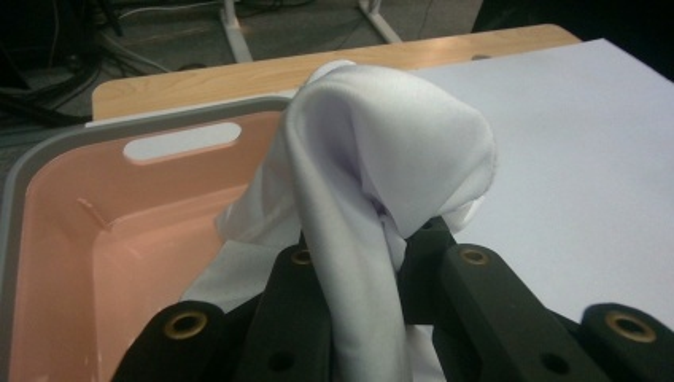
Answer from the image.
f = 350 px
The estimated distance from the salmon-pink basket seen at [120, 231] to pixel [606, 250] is 0.432 m.
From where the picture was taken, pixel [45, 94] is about 1.178 m away.
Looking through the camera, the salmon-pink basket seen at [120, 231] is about 0.274 m away.
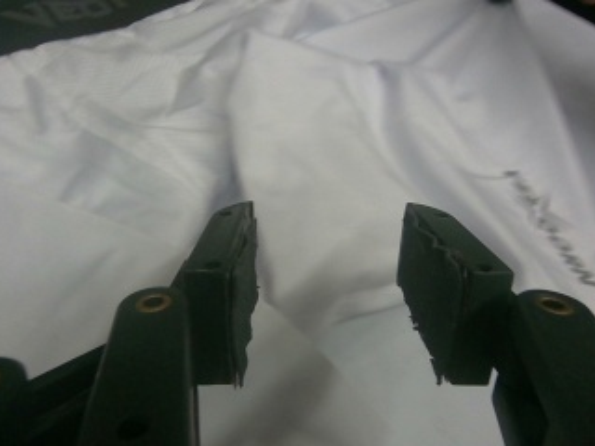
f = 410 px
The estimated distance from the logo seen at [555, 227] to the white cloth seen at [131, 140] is 0.198 m.
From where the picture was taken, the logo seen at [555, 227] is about 0.191 m away.
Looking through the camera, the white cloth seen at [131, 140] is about 0.173 m away.
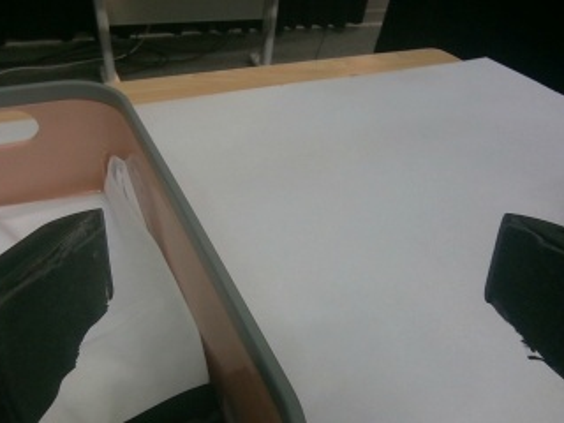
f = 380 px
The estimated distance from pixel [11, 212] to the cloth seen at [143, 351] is 0.154 m.
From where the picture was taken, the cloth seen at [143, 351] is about 0.181 m away.
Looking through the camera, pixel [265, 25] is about 1.798 m away.
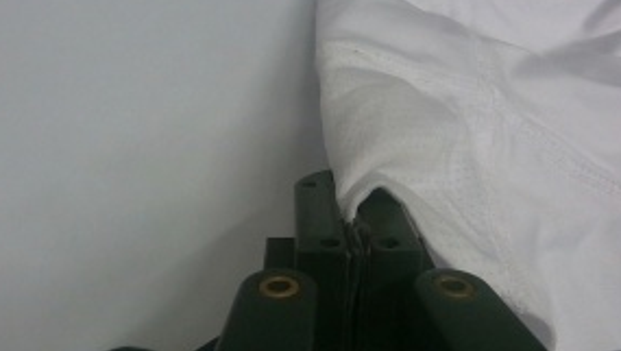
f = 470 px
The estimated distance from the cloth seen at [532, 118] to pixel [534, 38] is 0.042 m.
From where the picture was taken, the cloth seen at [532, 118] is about 0.177 m away.
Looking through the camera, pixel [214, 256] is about 0.130 m away.
